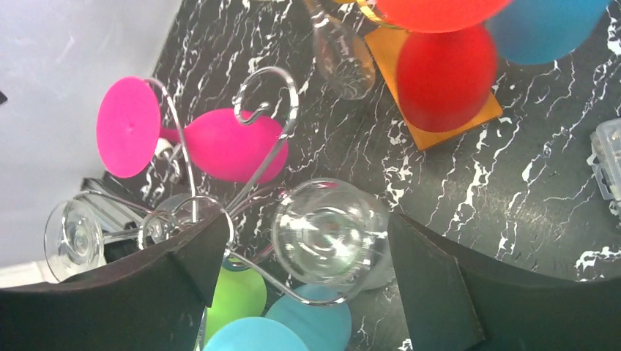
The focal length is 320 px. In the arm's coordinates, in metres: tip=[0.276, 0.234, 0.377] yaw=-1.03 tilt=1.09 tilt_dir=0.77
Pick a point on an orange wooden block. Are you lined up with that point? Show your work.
Orange wooden block: pixel (384, 39)
Going straight down, the gripper lands at: (402, 228)
Gap right in the picture ≈ -0.008 m
Gap up in the picture ≈ 0.294 m
Picture right, in the arm's axes = (cos(yaw), sin(yaw)) = (cos(-1.03), sin(-1.03)) = (0.515, -0.857)
Picture up, in the arm's axes = (-sin(yaw), cos(yaw)) = (0.857, 0.515)
Move = gap right · picture right + gap up · picture up = -0.008 · (0.515, -0.857) + 0.294 · (0.857, 0.515) = (0.248, 0.158) m
Goal = tip + move = (0.276, 0.234) + (0.248, 0.158) = (0.524, 0.392) m
Distance to move = √(0.248² + 0.158²) = 0.294 m
Lined up (within 0.02 m)? 0.294 ≥ 0.02, so no
